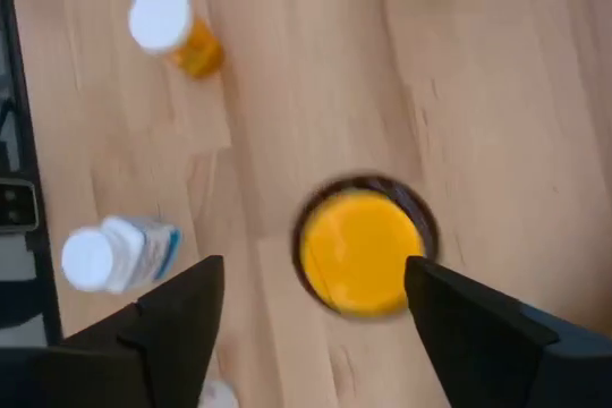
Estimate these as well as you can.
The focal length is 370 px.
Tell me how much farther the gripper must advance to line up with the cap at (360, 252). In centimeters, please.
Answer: 2.8
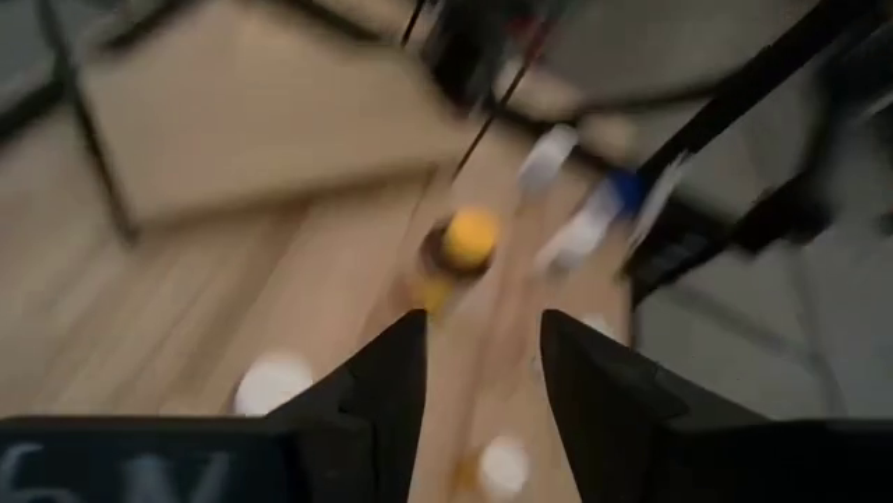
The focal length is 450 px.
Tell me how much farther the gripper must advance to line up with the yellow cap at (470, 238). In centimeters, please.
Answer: 30.4
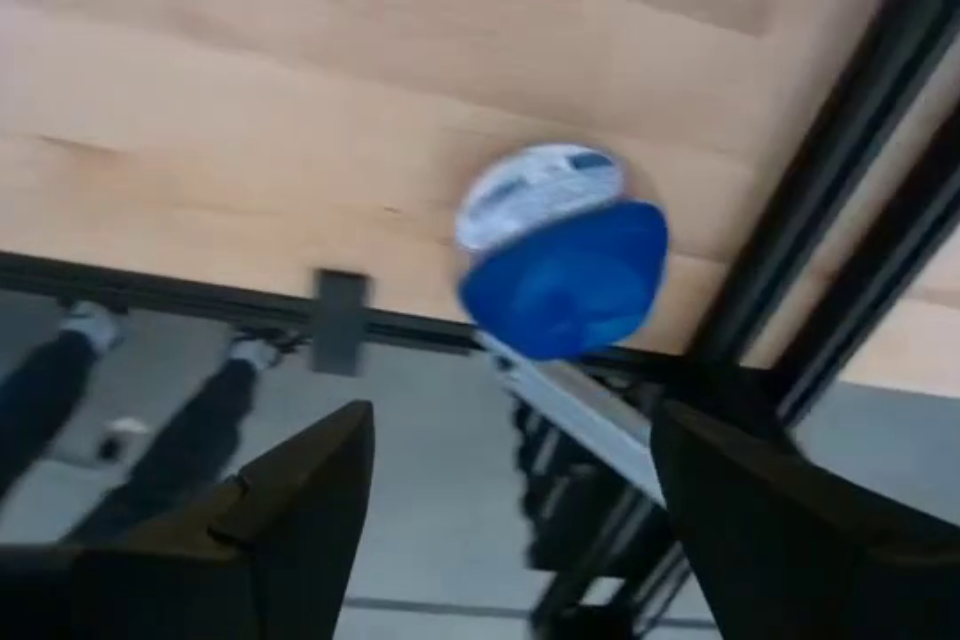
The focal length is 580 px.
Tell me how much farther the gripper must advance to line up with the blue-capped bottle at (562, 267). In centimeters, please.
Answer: 7.0
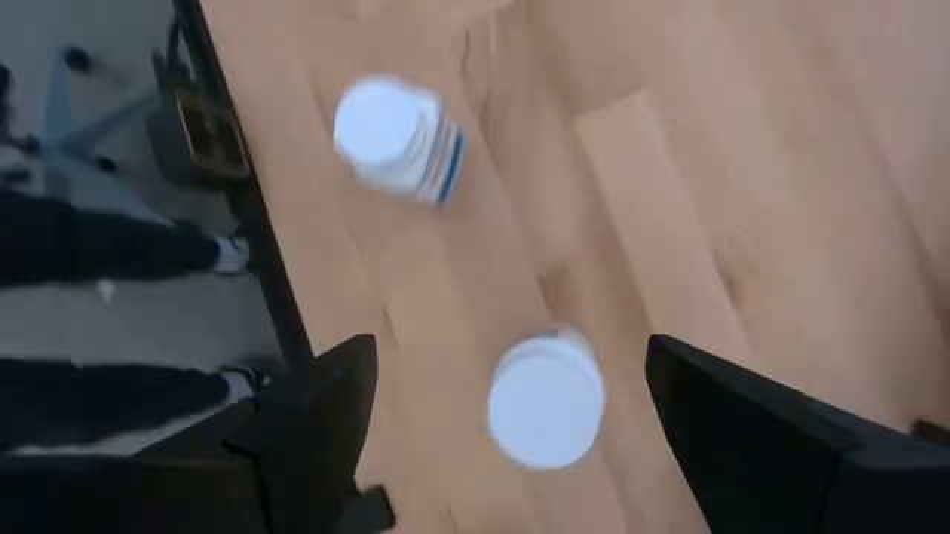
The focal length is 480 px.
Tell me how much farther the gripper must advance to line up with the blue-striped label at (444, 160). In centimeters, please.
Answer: 16.6
